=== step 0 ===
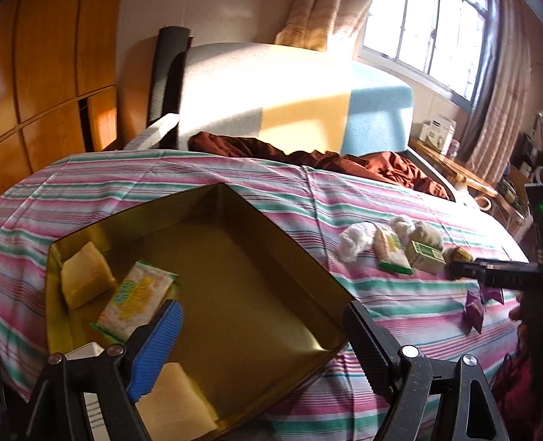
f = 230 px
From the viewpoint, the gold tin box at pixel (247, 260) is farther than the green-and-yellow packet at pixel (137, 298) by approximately 9.1 centimetres.
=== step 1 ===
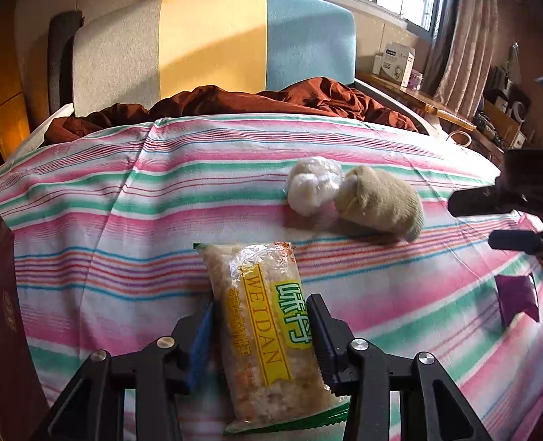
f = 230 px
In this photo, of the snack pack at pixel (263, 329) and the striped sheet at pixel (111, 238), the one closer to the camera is the snack pack.
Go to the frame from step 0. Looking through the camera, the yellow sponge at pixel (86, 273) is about 19.7 centimetres away.
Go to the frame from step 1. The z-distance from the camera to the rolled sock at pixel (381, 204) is 15.1 centimetres.
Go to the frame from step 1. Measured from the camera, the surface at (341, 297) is 13.2 centimetres away.
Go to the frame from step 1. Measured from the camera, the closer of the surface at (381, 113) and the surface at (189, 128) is the surface at (189, 128).
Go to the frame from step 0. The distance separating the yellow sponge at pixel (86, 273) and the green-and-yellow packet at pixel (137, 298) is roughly 7.6 centimetres.
